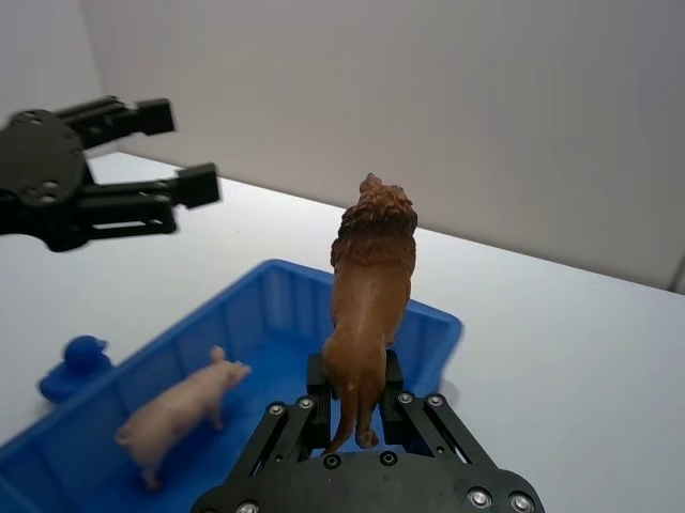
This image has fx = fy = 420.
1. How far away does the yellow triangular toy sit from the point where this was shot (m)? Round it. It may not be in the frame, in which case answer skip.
skip
2. Find the distance between the spot at pixel column 365, row 308 and the camera. (in m) Round it.
0.15 m
3. Distance, the spot at pixel column 605, row 156 to the spot at pixel column 314, row 246 (m)? Round it.
0.34 m
